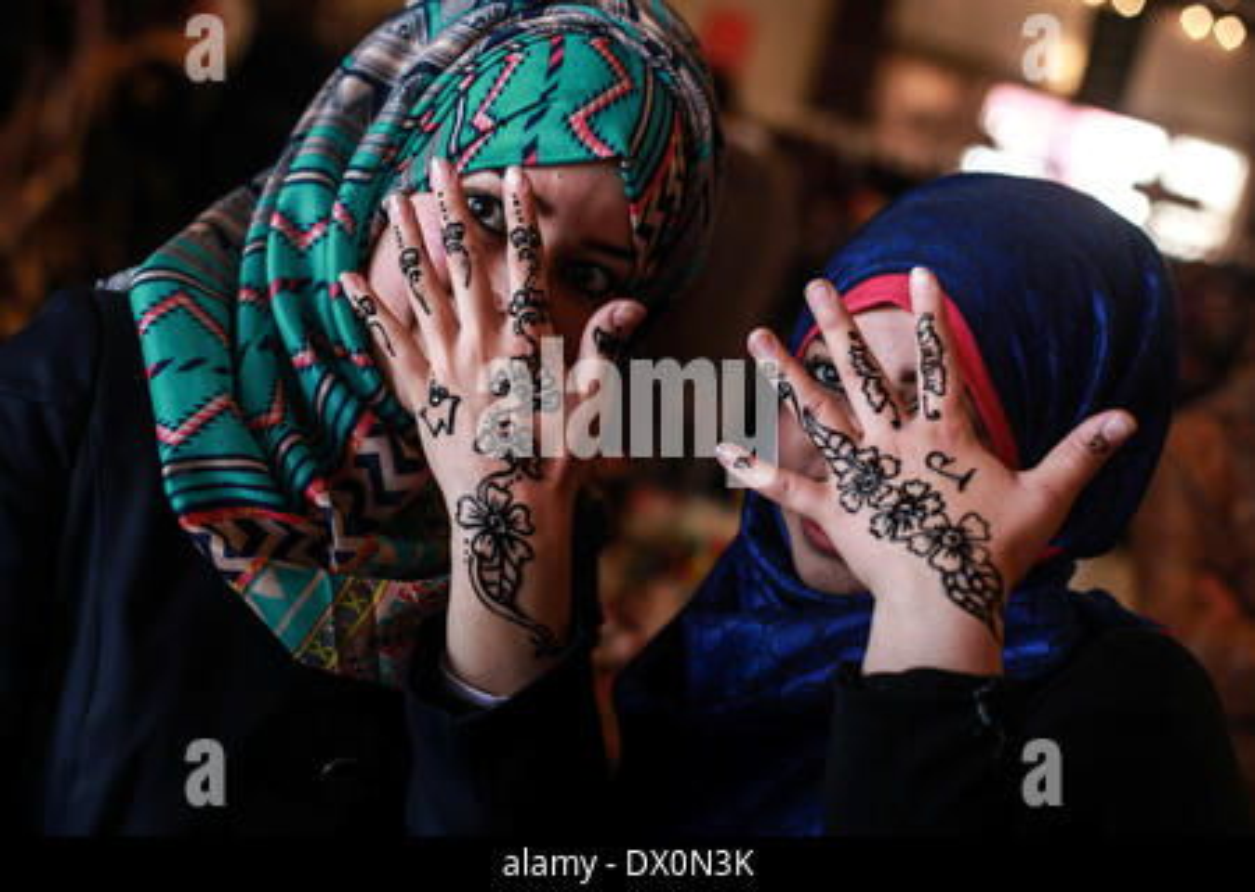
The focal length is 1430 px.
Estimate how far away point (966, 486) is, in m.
0.630
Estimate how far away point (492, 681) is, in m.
0.700
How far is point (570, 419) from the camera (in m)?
0.695
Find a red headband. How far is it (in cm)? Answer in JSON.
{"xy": [960, 341], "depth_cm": 74.9}
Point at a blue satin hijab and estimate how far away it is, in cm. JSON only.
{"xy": [1044, 377], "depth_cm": 75.1}
